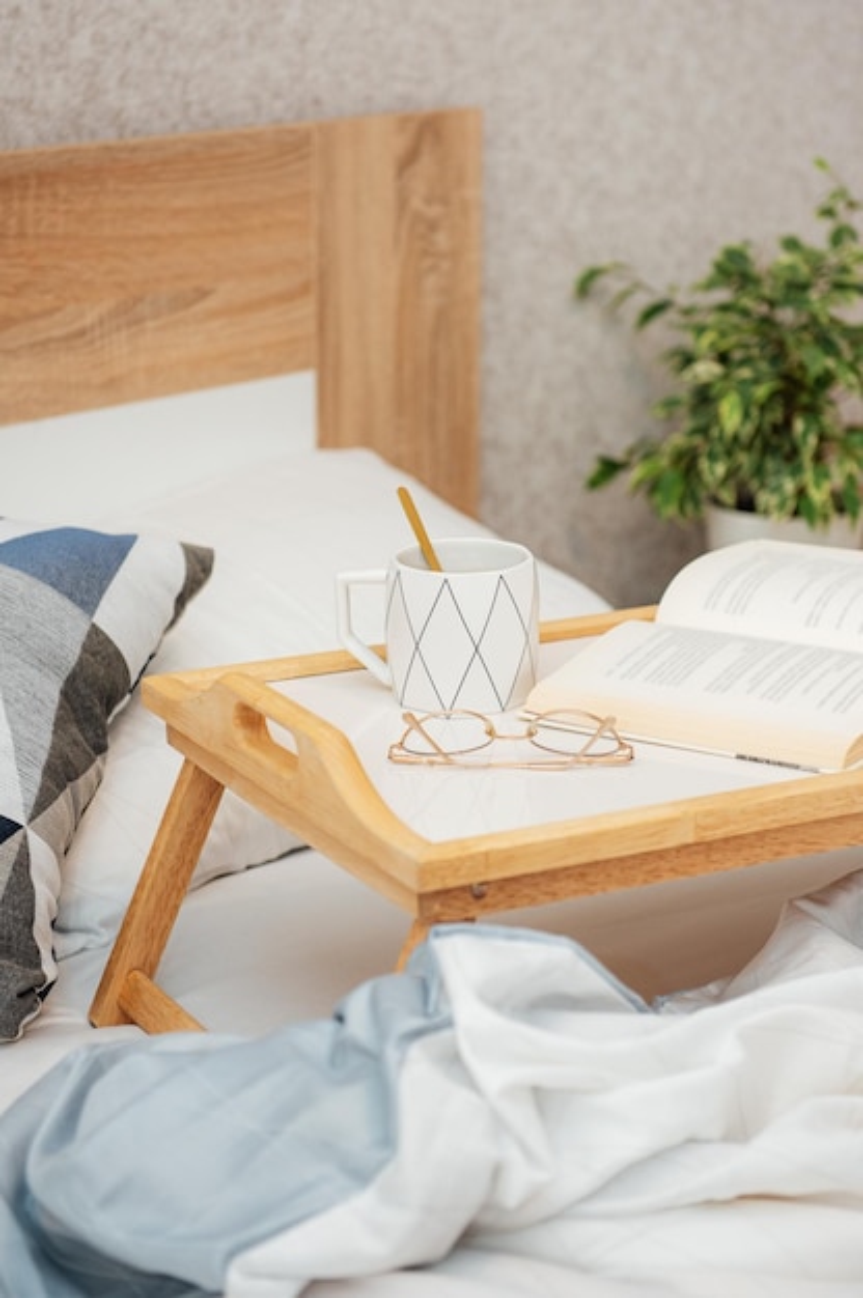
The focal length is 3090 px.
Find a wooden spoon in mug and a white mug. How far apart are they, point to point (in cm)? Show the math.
Wooden spoon in mug: at (420, 529), depth ≈ 181.1 cm
White mug: at (453, 625), depth ≈ 177.2 cm
Gap in the image plane ≈ 6.0 cm
Depth gap = 181.1 - 177.2 = 3.9 cm
Total distance = √(gap in the image plane² + depth gap²) = √(6.0² + 3.9²) = 7.2 cm
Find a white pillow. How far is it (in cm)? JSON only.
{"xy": [247, 625], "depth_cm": 220.5}
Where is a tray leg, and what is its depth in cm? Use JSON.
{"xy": [158, 907], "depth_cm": 186.9}
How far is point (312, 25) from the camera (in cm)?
256.7
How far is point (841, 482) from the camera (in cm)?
278.9
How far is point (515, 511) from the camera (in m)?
2.924
